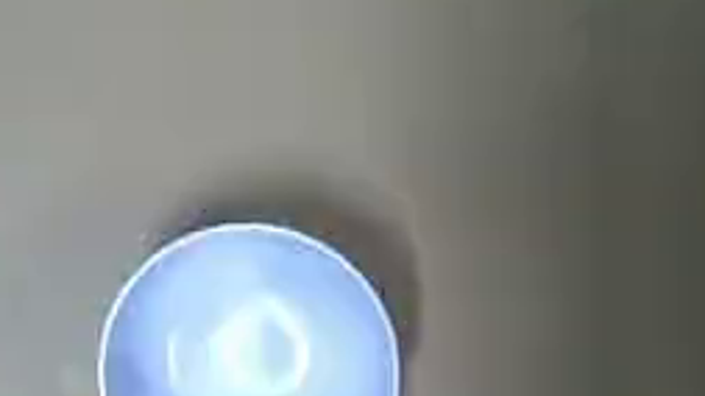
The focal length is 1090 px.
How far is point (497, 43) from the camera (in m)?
0.502
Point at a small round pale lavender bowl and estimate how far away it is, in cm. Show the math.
Pixel: (252, 372)
Opposite edges: (96, 372), (402, 372)
Apparent size = 402 - 96 = 306 px
Physical size ~ 13.7 cm
Distance = focal length * physical size / apparent size = 1090 * 13.7 / 306 = 48.8 cm
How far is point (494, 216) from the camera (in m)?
0.514
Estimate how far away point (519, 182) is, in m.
0.511
